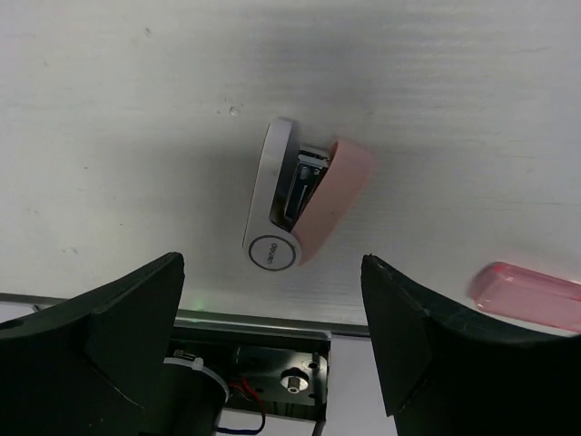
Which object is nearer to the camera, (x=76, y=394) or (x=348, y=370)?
(x=76, y=394)

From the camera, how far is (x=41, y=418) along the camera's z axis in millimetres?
67

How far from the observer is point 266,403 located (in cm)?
28.5

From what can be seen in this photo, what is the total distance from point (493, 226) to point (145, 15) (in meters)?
0.17

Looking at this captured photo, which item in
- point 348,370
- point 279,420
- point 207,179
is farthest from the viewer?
point 279,420

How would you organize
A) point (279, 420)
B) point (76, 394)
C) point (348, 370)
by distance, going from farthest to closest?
point (279, 420) > point (348, 370) > point (76, 394)

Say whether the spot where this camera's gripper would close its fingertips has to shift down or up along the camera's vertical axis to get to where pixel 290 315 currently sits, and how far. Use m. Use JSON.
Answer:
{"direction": "down", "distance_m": 0.042}

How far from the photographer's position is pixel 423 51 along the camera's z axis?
124mm

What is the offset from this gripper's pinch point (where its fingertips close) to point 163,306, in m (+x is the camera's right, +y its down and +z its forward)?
(-0.037, 0.013, -0.023)

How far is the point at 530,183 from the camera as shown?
0.15 m

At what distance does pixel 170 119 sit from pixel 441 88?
0.11 metres

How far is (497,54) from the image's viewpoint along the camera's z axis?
12.1 centimetres

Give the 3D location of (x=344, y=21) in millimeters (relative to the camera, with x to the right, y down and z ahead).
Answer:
(21, -69, 122)

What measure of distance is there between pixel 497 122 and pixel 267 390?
231 millimetres

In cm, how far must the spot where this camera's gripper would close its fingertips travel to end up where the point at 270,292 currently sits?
6.7

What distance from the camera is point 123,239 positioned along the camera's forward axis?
203mm

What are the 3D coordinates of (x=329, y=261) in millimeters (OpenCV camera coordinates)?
(25, 21, 189)

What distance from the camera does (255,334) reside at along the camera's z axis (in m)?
0.24

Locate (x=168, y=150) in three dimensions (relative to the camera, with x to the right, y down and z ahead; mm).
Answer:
(-53, -33, 163)

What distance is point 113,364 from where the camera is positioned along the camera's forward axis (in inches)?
3.53

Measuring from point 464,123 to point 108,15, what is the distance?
14.1cm

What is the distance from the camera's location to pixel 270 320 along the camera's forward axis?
227mm

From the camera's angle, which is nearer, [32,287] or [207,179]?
[207,179]

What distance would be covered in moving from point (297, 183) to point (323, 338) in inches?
4.74

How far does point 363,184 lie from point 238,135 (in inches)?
2.25

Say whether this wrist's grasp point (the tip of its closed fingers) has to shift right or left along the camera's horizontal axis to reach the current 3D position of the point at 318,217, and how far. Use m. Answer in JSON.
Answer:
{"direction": "right", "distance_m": 0.020}

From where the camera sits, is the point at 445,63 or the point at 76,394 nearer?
the point at 76,394
